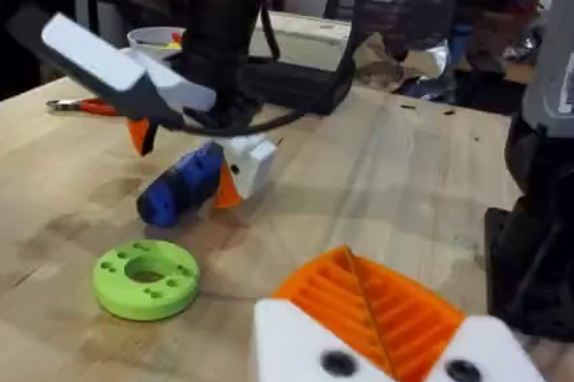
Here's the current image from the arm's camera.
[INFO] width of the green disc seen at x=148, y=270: 85 millimeters
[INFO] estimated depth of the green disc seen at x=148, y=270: 429 millimeters
